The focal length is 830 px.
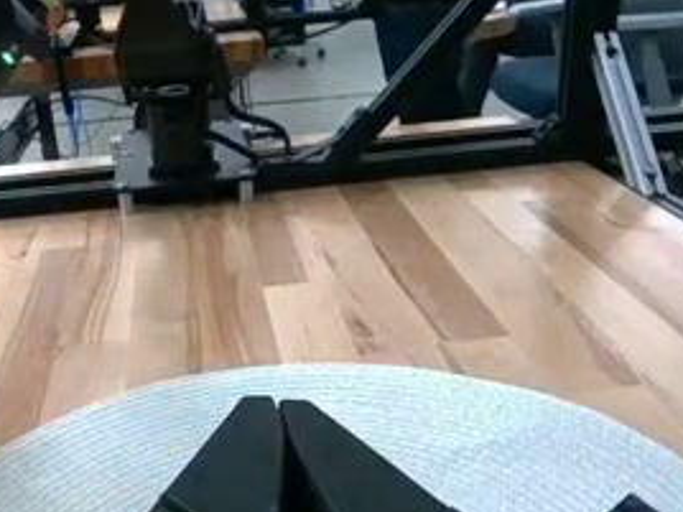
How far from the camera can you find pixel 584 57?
2.581ft

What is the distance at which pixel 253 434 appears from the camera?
89mm

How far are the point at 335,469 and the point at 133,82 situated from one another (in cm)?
64.9

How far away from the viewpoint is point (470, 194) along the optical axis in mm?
728

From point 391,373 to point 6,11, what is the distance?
0.258 meters

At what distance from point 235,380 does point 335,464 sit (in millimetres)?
367

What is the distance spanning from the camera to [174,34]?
2.183ft

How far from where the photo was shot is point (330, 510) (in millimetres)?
74

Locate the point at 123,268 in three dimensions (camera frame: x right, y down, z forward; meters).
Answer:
(-0.163, 0.009, 0.600)

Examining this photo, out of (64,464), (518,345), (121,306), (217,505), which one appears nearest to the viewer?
(217,505)

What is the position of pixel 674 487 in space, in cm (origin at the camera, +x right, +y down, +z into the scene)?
(13.4, 9.5, 35.5)

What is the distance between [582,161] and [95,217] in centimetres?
44.6

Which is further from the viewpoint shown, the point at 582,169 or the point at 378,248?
the point at 582,169

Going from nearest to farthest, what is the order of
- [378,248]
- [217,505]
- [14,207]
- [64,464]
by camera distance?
[217,505], [64,464], [378,248], [14,207]

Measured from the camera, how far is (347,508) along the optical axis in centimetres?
7.3

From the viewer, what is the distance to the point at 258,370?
0.451 meters

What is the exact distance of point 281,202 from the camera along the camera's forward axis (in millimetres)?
728

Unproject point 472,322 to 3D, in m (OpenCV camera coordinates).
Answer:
(0.075, 0.040, 0.504)

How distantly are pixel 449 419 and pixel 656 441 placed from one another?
0.089m

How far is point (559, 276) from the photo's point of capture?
560 millimetres

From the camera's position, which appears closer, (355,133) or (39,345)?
(39,345)

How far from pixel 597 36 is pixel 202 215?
386 mm

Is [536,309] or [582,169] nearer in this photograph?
[536,309]
